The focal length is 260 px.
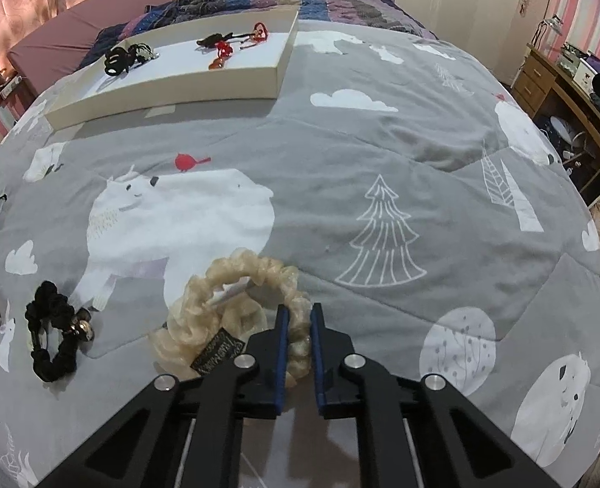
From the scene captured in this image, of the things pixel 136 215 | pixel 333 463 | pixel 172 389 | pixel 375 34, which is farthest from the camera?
pixel 375 34

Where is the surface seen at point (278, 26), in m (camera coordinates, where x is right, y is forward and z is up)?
(-0.032, 0.300, 0.335)

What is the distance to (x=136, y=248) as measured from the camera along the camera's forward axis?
0.478 feet

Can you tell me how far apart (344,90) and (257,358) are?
244mm

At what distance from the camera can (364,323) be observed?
0.130 m

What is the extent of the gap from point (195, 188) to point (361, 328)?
13.7 centimetres

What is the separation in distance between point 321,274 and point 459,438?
0.356ft

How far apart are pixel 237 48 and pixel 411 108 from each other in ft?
0.793

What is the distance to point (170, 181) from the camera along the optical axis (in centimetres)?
16.9

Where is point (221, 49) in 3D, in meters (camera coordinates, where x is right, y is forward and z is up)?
(-0.097, 0.250, 0.241)

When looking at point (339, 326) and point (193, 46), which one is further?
point (193, 46)

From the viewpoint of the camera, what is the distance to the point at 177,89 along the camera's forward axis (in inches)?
7.82

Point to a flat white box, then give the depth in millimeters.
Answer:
(178, 87), 196 millimeters

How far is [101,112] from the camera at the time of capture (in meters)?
0.209

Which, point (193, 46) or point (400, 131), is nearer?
point (400, 131)

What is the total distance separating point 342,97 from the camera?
218mm

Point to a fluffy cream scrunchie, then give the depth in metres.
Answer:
[229,312], 0.125 metres

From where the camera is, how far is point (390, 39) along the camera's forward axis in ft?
1.010

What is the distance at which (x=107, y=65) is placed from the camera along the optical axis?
0.246 m
